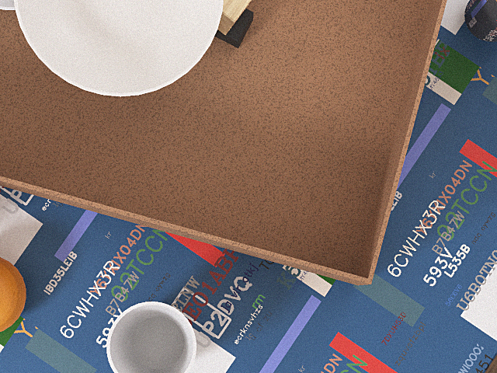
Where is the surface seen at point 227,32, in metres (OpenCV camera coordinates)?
(-0.020, -0.150, 1.106)

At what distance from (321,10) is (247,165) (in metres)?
0.173

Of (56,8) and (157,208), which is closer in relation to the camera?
(56,8)

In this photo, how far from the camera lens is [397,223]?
1.125 metres

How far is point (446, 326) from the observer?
3.659ft

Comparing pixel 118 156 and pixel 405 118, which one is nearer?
pixel 405 118

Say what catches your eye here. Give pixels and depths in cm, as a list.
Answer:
- cup [151, 340]: 110.9 cm

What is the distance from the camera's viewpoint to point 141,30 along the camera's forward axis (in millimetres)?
1072

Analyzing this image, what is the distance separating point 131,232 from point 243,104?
169mm

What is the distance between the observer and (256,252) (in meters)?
1.014

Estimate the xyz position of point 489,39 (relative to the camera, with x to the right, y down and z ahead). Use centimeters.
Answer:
(23.9, -14.6, 112.7)

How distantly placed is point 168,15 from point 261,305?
0.968ft

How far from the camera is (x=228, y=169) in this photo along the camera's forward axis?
1.126 meters

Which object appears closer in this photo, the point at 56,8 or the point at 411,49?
the point at 56,8

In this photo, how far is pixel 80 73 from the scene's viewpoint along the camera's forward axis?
1038 mm

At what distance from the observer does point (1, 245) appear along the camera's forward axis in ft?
3.679

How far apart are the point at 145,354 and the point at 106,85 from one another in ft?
0.878

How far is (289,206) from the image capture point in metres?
1.123
